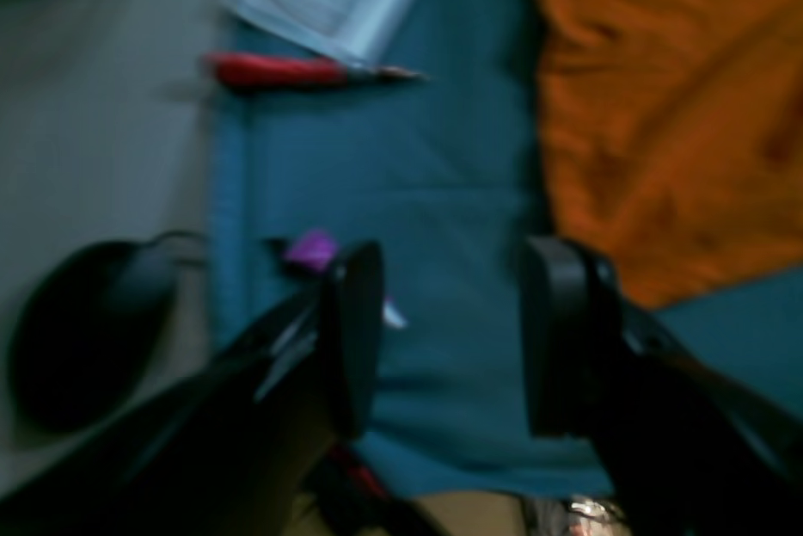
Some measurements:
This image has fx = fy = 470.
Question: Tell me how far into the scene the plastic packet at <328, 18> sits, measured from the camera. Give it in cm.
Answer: 31.6 centimeters

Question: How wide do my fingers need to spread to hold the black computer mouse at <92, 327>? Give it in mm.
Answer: 74 millimeters

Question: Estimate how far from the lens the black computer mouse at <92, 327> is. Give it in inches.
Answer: 10.1 inches

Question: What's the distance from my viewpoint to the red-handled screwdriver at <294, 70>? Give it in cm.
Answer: 30.0 centimeters

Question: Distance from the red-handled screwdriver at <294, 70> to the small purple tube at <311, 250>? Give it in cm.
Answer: 12.2 centimeters

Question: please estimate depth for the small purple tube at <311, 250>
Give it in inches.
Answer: 11.0 inches

